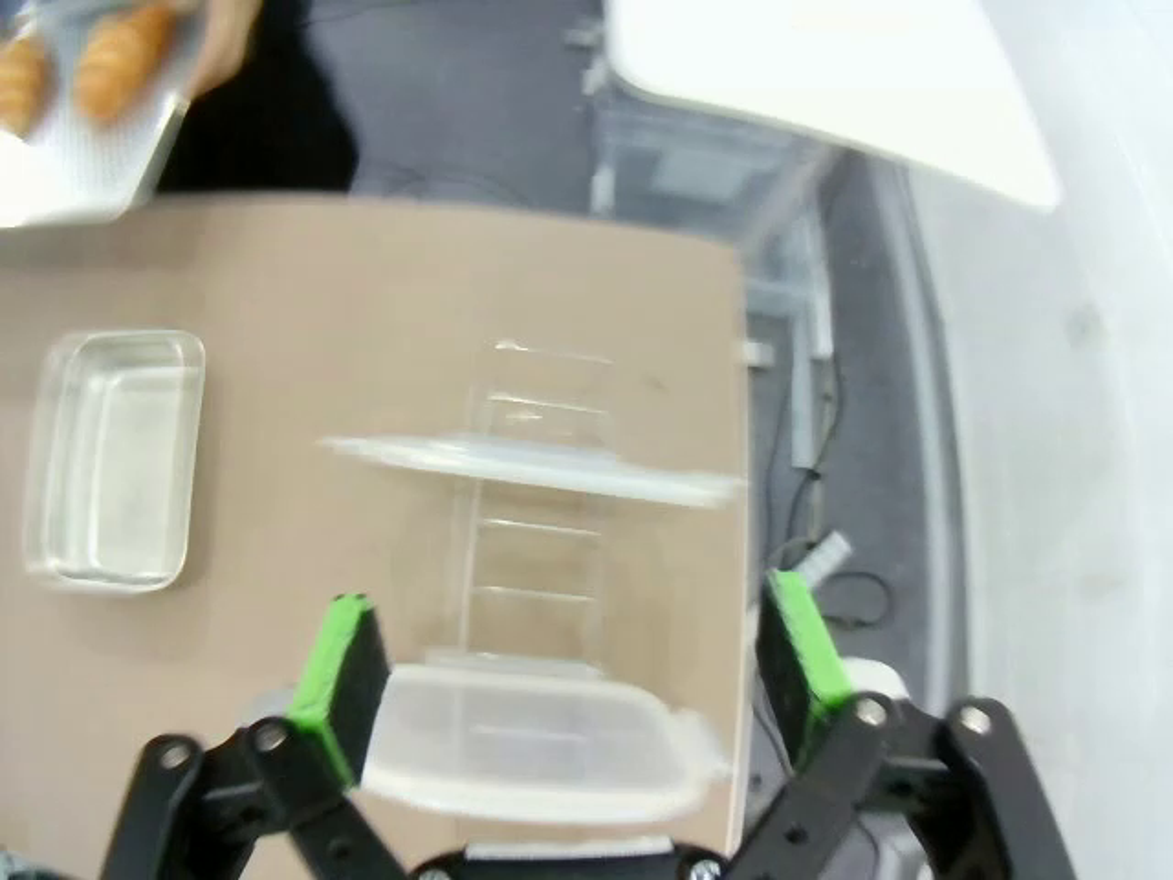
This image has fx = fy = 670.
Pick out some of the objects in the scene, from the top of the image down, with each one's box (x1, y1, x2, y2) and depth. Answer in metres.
croissant: [73, 2, 176, 125], 0.350 m
clear plastic bin: [592, 86, 830, 240], 1.548 m
white power strip: [794, 532, 852, 590], 1.463 m

